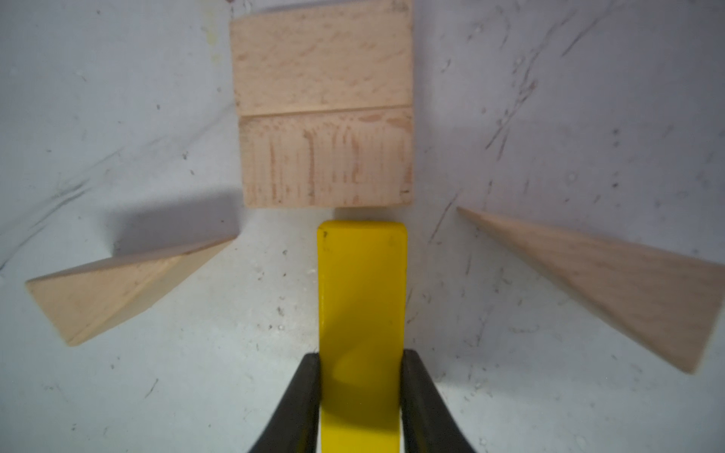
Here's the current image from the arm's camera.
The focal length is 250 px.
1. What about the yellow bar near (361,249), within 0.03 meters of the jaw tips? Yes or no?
No.
